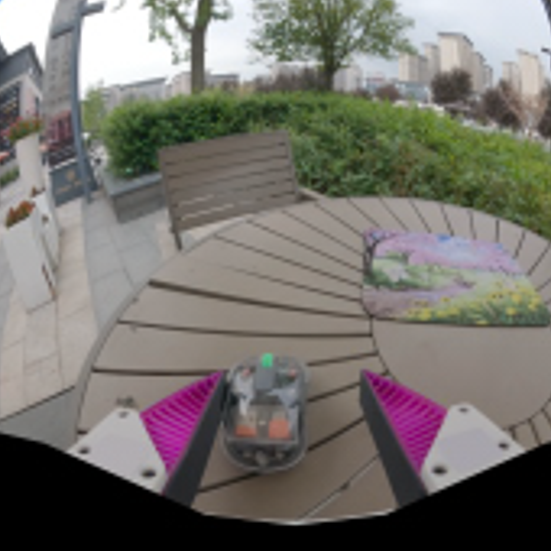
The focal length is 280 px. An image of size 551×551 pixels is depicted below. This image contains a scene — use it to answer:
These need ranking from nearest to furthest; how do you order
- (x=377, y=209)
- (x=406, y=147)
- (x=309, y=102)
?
(x=377, y=209) → (x=406, y=147) → (x=309, y=102)

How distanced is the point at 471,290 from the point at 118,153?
3.580 m

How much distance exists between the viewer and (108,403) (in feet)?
0.666

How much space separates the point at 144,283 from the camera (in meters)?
0.357

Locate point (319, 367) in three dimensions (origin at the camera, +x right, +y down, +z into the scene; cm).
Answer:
(3.7, 8.1, 23.6)

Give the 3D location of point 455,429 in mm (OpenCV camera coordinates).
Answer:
(62, 55, 73)

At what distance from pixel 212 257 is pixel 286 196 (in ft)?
2.294

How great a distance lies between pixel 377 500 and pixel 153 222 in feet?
9.961

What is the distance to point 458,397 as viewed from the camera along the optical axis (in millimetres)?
187

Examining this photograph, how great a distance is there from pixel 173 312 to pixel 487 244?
0.503 meters

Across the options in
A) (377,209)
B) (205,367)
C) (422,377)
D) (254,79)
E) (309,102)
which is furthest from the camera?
(254,79)

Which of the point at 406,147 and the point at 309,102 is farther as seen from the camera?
the point at 309,102

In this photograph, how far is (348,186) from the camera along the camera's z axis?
7.241ft

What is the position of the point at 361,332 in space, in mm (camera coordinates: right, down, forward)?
(84, 56, 267)

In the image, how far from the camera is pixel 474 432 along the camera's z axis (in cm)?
6.7

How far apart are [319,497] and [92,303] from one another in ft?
6.583

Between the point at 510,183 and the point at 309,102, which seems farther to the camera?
the point at 309,102

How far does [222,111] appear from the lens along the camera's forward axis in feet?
10.143

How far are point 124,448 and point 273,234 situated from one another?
1.338ft

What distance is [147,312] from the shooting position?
30.8cm

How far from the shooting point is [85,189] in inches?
143.82

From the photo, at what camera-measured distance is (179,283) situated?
0.353 metres

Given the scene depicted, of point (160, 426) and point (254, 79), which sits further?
point (254, 79)
